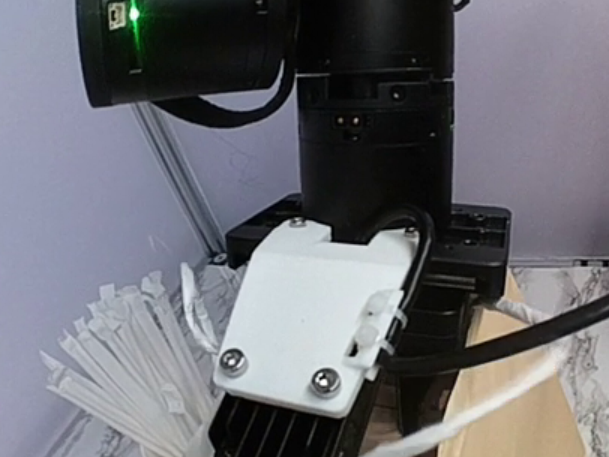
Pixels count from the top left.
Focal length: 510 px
Depth of the spot at <114, 134> from the viewer?
The depth is 30.9 inches.
Depth estimate for the spot at <224, 36>, please.
Roughly 5.2 inches from the viewpoint.
Report the depth value at the spot at <282, 304>.
5.3 inches.
Along the viewing direction, how far away is the spot at <554, 280>?
Maybe 22.0 inches.
Tell me the distance from the camera to the spot at <72, 156>.
Close to 28.2 inches.
If you stretched a string from the spot at <554, 280> straight to the spot at <114, 134>, how long would it be?
Estimated: 27.1 inches.
Camera distance of the spot at <237, 132>?
Roughly 30.9 inches.
